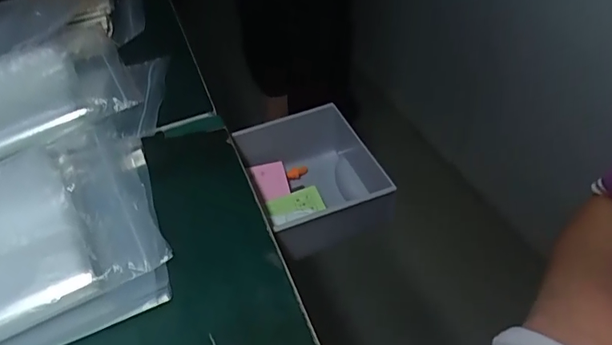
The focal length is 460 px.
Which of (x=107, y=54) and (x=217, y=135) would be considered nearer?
(x=217, y=135)

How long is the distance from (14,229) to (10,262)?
0.096ft

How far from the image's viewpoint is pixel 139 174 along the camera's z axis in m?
0.412

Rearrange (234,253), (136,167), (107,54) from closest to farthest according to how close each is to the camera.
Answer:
(234,253)
(136,167)
(107,54)

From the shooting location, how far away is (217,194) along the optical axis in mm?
380

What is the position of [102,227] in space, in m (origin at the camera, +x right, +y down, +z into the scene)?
(-0.150, 0.040, 0.337)

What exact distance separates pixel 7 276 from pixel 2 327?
37 mm

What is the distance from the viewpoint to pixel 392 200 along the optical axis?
0.403 meters

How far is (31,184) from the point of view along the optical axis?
37.4 centimetres

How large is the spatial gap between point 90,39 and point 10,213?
11.22 inches

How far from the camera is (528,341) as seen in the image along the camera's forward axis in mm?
215

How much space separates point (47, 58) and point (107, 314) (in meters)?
0.344

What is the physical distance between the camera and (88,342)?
0.297m

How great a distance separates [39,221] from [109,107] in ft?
0.483

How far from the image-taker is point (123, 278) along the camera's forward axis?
31.5 cm

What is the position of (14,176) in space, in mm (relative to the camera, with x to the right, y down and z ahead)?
(-243, 4, 382)

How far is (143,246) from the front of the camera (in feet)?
1.074

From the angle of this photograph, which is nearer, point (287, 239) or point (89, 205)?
point (89, 205)

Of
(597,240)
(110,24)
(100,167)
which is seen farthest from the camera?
(110,24)

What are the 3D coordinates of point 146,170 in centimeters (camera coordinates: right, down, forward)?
(-14.5, -0.2, 41.7)

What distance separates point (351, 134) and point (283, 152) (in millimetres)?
81

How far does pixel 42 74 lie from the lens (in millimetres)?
496

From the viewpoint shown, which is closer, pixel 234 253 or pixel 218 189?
pixel 234 253
